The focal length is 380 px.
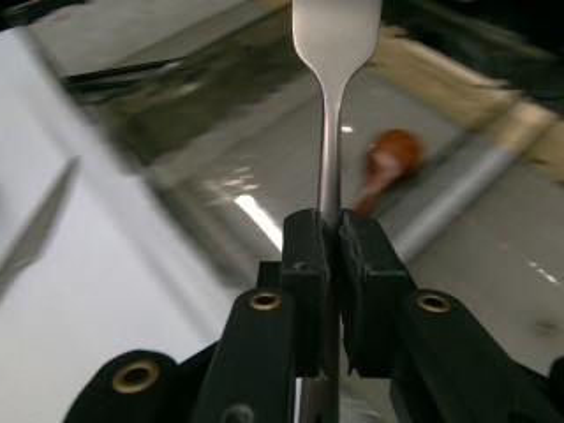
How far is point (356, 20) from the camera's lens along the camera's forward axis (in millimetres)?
87

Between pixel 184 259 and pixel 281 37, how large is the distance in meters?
0.200

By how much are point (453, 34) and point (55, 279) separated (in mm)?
350

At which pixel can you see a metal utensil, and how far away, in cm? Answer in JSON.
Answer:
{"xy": [335, 41], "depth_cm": 8.8}

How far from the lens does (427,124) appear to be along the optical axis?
1.085 feet

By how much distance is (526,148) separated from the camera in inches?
11.73

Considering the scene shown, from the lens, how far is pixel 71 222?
29.1cm

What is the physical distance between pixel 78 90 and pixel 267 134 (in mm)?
197

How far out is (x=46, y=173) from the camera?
1.050 feet

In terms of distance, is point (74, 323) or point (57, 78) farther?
point (57, 78)

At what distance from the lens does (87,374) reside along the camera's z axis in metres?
0.230

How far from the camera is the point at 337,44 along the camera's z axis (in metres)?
0.088

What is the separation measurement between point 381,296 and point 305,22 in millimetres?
64

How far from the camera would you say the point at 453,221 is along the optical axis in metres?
0.275

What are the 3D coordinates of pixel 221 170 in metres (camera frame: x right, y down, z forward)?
(-0.049, -0.034, 0.312)

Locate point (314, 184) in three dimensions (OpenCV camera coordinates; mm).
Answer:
(26, -21, 300)

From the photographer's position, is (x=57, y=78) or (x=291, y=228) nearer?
(x=291, y=228)

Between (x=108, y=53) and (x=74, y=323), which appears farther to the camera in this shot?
(x=108, y=53)
